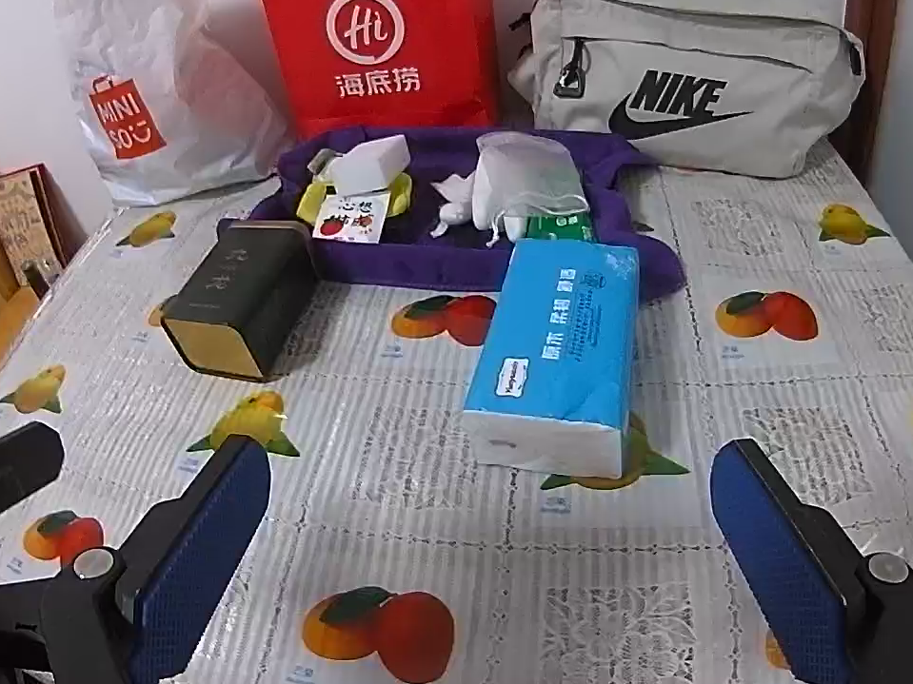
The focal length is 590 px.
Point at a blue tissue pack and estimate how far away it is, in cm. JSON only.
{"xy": [550, 388], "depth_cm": 31.3}
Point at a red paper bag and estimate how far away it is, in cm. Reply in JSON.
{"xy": [381, 14], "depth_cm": 54.3}
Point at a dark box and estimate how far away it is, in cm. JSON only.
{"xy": [232, 315], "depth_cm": 37.9}
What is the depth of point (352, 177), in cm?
50.5
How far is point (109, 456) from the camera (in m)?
0.36
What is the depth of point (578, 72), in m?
0.57
